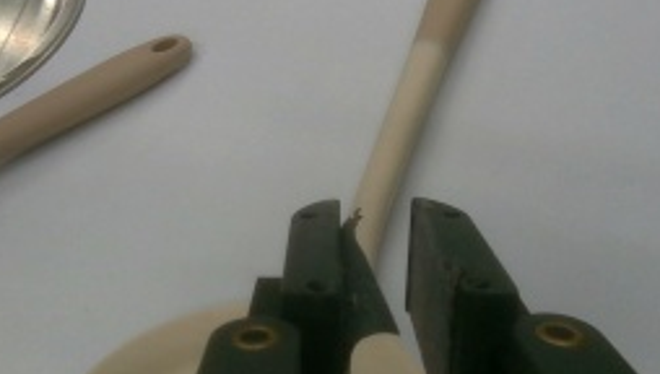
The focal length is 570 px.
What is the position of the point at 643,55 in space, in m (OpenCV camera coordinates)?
(0.126, -0.053, 0.230)

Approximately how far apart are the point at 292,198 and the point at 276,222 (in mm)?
11

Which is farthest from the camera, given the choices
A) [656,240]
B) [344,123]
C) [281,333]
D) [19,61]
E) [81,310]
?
[19,61]

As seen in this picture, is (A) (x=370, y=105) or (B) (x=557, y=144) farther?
(A) (x=370, y=105)

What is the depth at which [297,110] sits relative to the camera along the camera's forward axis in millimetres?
246

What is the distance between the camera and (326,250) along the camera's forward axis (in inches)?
3.48

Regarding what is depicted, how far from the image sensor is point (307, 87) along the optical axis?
0.827 ft

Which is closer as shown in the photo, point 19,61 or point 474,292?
point 474,292

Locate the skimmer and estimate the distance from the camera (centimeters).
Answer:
(398,157), 20.9 centimeters

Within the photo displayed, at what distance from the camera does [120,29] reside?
29.5 cm

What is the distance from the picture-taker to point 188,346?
0.170 metres

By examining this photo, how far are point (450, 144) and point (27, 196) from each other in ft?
0.598

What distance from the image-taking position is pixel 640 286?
0.176m

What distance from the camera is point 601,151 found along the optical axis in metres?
0.208

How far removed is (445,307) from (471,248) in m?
0.012

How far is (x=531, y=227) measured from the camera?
19.6 centimetres

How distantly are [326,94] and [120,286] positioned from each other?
0.380 feet

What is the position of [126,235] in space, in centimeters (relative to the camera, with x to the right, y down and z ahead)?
(-8.2, 2.0, 22.6)
